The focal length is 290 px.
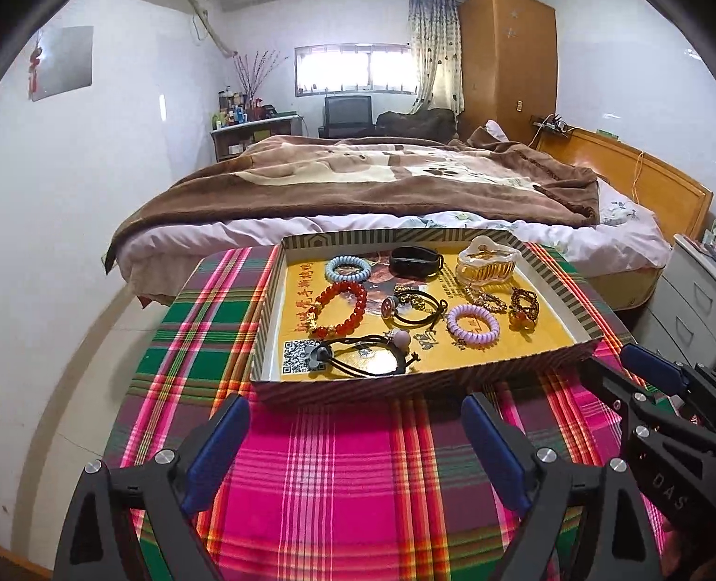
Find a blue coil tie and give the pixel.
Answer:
(347, 267)

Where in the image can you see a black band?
(415, 259)

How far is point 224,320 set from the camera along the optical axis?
28.2 centimetres

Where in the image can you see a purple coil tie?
(473, 325)

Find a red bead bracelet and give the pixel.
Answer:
(355, 310)

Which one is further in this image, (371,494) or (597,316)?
(597,316)

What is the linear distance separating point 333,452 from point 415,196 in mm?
677

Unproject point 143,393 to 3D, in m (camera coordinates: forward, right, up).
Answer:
(0.198, -0.199, -0.090)

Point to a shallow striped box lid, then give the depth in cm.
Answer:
[407,386], 19.3 cm

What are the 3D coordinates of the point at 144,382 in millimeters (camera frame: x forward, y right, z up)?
(209, -205, -83)

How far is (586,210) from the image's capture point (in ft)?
2.375

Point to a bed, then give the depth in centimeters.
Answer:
[384, 185], 78.3 centimeters

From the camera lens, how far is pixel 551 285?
0.949 ft

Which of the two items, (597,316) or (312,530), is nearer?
(312,530)

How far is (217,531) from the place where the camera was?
0.378 feet

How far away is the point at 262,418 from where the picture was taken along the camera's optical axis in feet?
0.626

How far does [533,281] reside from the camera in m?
0.324

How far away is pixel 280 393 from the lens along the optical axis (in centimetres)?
18.7

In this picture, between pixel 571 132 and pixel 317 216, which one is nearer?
pixel 317 216

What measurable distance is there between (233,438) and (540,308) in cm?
32.9

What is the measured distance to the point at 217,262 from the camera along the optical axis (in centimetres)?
38.3

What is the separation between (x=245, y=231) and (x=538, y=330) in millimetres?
563

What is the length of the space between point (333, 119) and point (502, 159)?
5.156 feet
